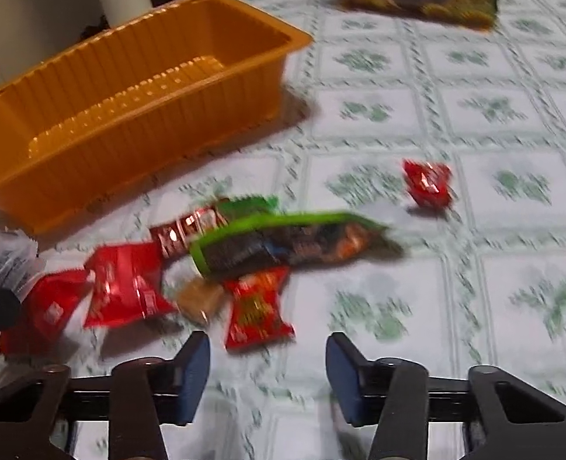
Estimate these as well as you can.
Q: How far away does the point at (x=216, y=92) sit from the point where this was shot?
A: 28.1 cm
Q: Which sits closer to the camera, the point at (x=377, y=269) or the point at (x=526, y=34), in this frame?
A: the point at (x=377, y=269)
Q: So which is further, the point at (x=250, y=13) or the point at (x=402, y=44)?
A: the point at (x=402, y=44)
Q: What distance is the point at (x=208, y=238) from the camera at?
A: 20.8 cm
Q: How far back from the lens is the point at (x=281, y=353)?
A: 20.3 cm
Q: How far is the point at (x=250, y=13) located from the point at (x=377, y=269)?
A: 24.3 cm
